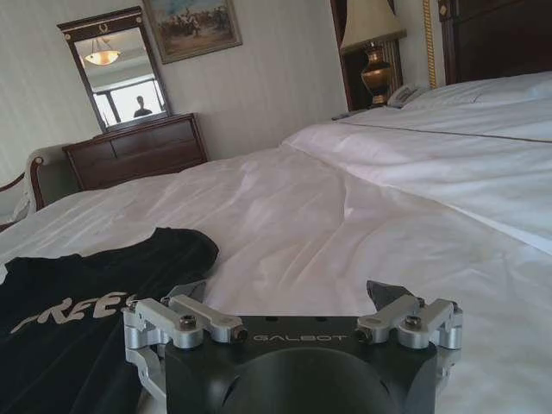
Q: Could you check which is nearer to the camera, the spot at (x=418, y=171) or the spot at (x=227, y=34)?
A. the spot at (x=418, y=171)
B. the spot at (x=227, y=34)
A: A
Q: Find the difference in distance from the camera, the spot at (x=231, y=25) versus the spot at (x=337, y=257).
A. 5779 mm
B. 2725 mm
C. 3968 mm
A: B
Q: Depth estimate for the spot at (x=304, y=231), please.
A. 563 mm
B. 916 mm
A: A
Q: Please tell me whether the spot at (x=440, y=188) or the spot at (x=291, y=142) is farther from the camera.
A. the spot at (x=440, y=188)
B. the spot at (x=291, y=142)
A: B
